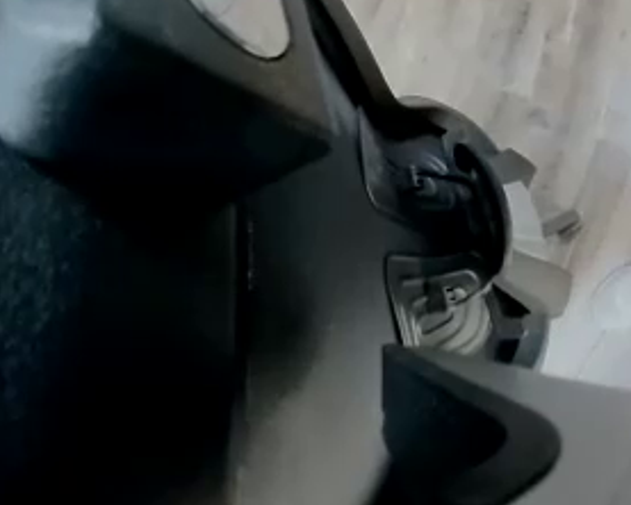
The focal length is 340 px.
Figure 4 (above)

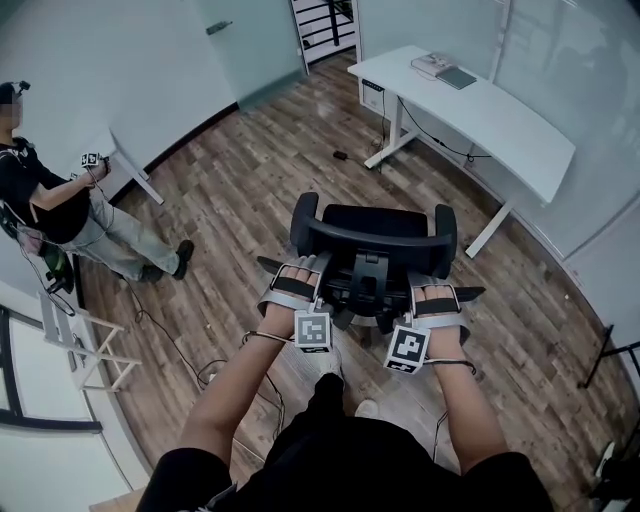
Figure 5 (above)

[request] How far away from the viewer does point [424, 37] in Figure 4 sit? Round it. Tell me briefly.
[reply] Around 98 centimeters.
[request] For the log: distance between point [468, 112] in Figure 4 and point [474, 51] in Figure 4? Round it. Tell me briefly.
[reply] I'd say 18 centimeters.
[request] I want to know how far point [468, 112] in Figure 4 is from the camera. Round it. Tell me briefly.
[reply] Around 91 centimeters.
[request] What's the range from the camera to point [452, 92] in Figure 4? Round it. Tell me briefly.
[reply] Depth: 94 centimeters.
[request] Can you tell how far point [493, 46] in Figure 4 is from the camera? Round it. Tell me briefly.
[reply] Looks like 85 centimeters.
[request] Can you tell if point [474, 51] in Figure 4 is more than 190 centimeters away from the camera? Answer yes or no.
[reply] no
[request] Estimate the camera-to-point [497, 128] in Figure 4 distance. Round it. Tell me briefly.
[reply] Maybe 86 centimeters.
